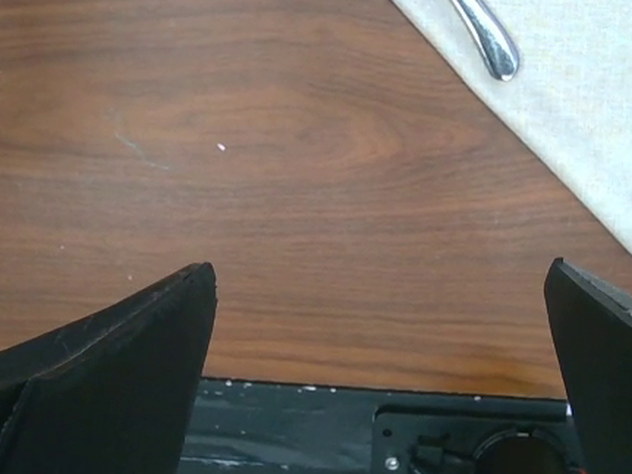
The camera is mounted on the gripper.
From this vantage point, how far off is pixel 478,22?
32.0 cm

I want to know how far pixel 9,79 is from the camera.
37.9 cm

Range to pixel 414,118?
34.4 cm

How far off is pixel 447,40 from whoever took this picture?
32.5 cm

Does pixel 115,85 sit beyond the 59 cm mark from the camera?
Nope

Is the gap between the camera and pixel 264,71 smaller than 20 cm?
Nope

